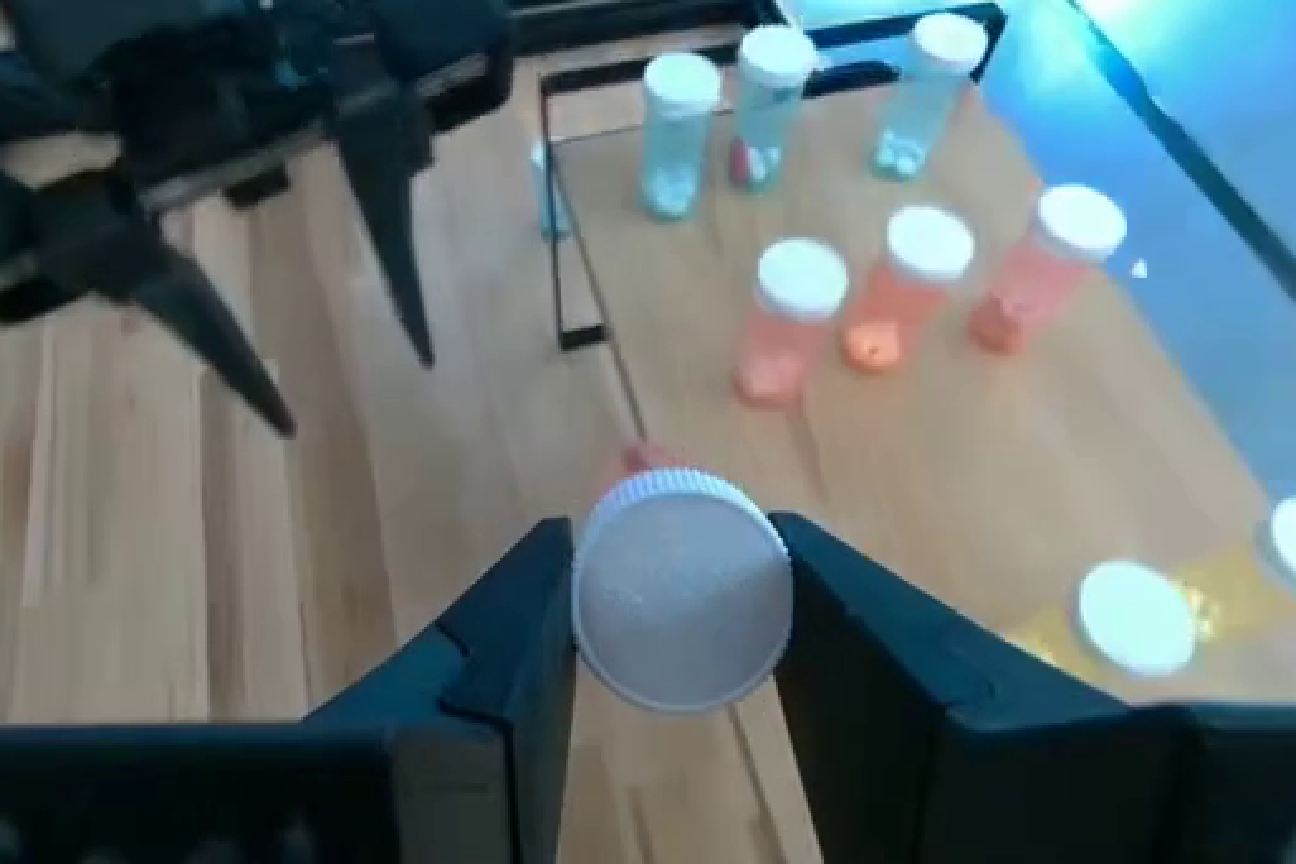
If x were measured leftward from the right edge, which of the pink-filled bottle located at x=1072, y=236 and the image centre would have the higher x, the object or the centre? The centre
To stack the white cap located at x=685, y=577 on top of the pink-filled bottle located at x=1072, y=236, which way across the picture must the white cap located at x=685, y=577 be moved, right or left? Right
